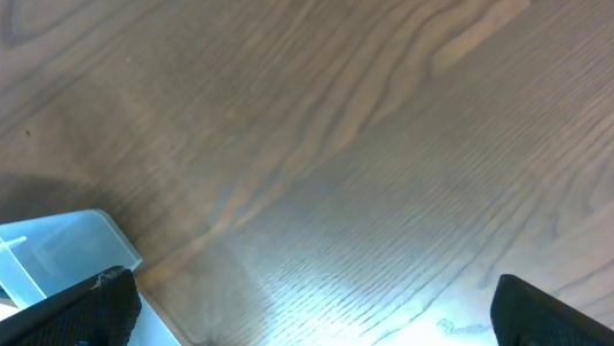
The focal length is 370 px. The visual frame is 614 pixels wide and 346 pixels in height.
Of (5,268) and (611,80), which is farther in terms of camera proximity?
(611,80)

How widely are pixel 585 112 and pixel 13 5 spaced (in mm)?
508

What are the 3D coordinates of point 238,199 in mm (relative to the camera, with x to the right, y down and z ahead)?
(-61, 24, 334)

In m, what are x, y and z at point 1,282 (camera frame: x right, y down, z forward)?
(-0.173, 0.062, 0.211)

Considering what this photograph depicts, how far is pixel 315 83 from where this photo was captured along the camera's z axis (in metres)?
0.319

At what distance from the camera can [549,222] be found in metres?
0.323

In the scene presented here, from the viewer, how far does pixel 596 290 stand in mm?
328

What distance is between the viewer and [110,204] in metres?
0.340

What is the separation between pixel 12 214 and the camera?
1.134 feet

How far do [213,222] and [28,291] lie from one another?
144 mm

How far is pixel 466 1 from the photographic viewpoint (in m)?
0.307

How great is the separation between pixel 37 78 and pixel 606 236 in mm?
524

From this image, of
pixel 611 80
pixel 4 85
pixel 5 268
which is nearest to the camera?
pixel 5 268

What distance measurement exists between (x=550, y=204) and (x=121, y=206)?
0.382 metres

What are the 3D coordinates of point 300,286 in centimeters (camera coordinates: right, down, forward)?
(-0.6, 10.4, 34.0)

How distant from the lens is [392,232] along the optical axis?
13.01 inches

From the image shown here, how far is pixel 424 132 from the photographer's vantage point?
0.320 meters

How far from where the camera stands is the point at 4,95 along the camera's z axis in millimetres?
333

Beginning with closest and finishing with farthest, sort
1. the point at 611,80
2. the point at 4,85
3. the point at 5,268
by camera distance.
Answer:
1. the point at 5,268
2. the point at 611,80
3. the point at 4,85

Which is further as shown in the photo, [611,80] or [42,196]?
[42,196]

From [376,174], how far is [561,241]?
0.174 metres

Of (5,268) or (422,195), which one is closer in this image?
(5,268)

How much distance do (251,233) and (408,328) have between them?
0.548 ft
